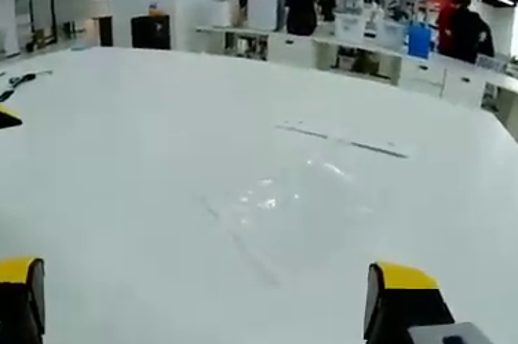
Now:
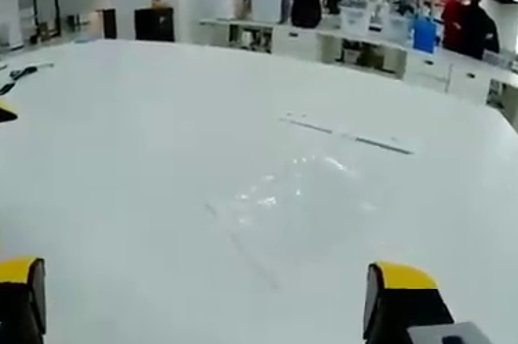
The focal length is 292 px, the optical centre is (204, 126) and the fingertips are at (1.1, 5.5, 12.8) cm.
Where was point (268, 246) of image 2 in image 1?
[268, 247]
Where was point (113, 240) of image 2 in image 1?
[117, 241]
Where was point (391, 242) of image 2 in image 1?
[388, 243]
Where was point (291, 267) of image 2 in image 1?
[291, 267]
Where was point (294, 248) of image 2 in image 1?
[293, 249]
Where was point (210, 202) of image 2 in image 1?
[210, 206]
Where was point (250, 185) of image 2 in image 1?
[247, 188]
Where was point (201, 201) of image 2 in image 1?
[200, 205]
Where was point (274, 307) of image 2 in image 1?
[276, 306]
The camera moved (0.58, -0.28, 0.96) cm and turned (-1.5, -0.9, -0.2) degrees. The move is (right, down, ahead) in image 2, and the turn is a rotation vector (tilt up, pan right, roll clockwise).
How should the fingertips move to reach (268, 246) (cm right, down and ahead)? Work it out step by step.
Match in image 1: (268, 247)
Lens distortion: too large to triangulate
Depth ≈ 28.7 cm
Right of the camera ≈ 6.7 cm
Down from the camera ≈ 12.8 cm
Offset = (right, down, depth) - fingertips = (6.7, 12.8, 28.7) - (1.1, 5.5, 12.8) = (5.6, 7.3, 15.9) cm
If I closed now, would that point be between the fingertips? no
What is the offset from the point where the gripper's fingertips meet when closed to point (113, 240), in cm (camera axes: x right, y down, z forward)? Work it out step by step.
Match in image 1: (117, 241)
Lens distortion: too large to triangulate
Depth ≈ 29.5 cm
Right of the camera ≈ -10.1 cm
Down from the camera ≈ 12.7 cm
Offset = (right, down, depth) - fingertips = (-10.1, 12.7, 29.5) - (1.1, 5.5, 12.8) = (-11.2, 7.2, 16.7) cm
If I closed now, would that point be between the fingertips? no
